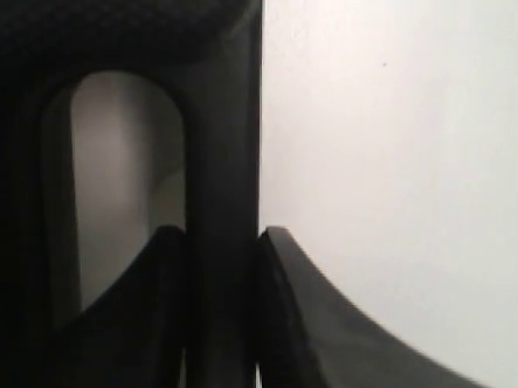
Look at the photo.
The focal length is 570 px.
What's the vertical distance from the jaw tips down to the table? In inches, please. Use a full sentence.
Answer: The fingertips are 1.2 inches off the table.
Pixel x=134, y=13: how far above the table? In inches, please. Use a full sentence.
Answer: Relative to the table, the height of pixel x=134, y=13 is 2.1 inches.
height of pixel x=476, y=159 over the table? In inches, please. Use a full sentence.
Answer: Relative to the table, the height of pixel x=476, y=159 is 0.0 inches.
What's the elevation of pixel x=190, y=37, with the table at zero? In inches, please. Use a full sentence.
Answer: Measured up from the table, pixel x=190, y=37 is at 2.1 inches.
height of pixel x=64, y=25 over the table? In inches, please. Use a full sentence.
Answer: Relative to the table, the height of pixel x=64, y=25 is 2.1 inches.
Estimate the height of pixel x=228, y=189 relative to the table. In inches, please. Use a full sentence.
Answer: Pixel x=228, y=189 is 1.8 inches above the table.
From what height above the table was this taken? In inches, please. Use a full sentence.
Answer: The lens's height over the table is 5.5 inches.
